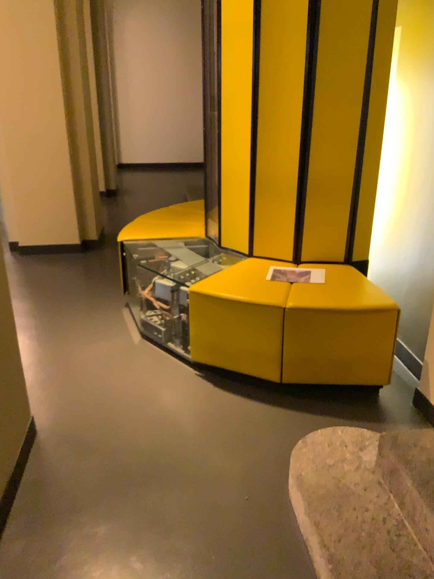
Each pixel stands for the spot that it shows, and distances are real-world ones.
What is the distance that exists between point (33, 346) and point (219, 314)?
3.96ft

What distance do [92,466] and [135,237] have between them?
1.76 metres

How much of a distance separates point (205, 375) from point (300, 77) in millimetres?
1609

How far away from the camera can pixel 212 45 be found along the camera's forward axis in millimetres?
2699

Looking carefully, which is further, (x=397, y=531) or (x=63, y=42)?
(x=63, y=42)

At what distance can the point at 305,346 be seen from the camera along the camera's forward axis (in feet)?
7.55

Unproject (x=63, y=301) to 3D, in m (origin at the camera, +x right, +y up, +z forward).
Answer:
(-1.10, -0.13, 3.49)

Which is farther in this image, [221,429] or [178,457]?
[221,429]

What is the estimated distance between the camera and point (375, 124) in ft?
8.10

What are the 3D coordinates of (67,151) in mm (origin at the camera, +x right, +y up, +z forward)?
(-1309, 1161, 4270)

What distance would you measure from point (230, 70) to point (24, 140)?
230 centimetres

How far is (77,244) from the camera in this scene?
4.60 metres

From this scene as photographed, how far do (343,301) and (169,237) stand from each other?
1510 mm

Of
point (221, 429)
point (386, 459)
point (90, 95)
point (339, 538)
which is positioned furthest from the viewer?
point (90, 95)

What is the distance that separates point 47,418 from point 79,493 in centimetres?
52

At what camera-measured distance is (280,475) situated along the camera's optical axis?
190cm

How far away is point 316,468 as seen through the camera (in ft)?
5.69

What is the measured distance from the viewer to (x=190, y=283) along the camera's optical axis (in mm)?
2658

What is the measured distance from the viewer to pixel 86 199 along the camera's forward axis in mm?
4531

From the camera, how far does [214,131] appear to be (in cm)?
283

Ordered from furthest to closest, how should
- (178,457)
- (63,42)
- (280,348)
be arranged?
(63,42) > (280,348) > (178,457)

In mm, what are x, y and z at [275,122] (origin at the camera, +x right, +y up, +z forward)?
(314, 847, 2547)
